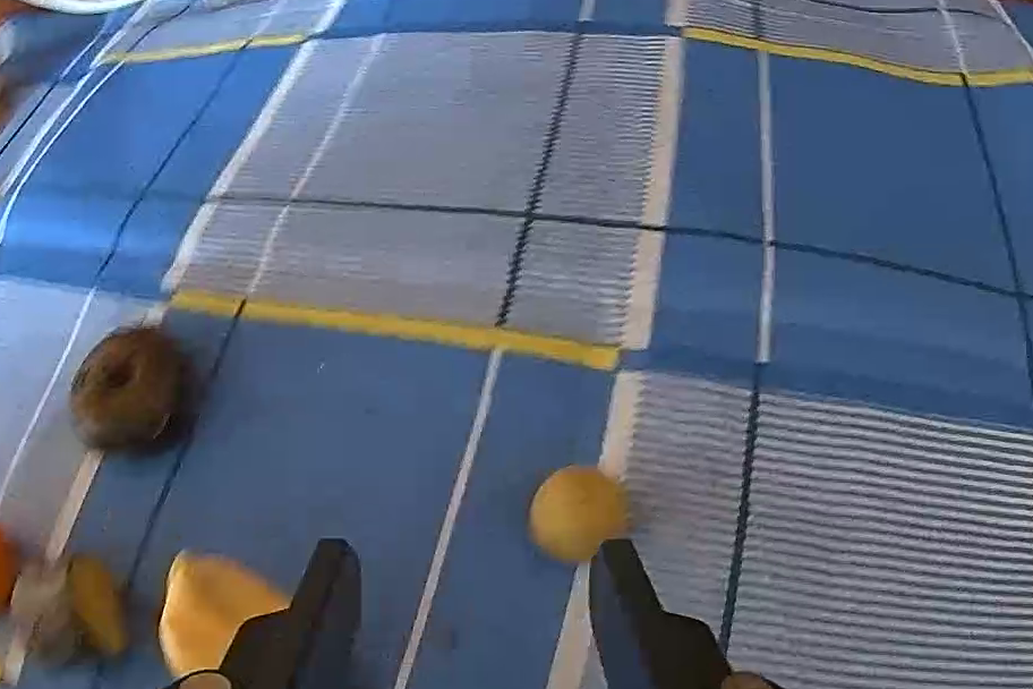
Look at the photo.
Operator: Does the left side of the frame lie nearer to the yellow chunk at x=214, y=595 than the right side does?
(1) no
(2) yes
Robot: (2)
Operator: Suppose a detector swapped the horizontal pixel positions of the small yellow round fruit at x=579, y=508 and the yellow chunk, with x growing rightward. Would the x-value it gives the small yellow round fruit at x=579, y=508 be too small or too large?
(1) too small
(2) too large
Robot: (1)
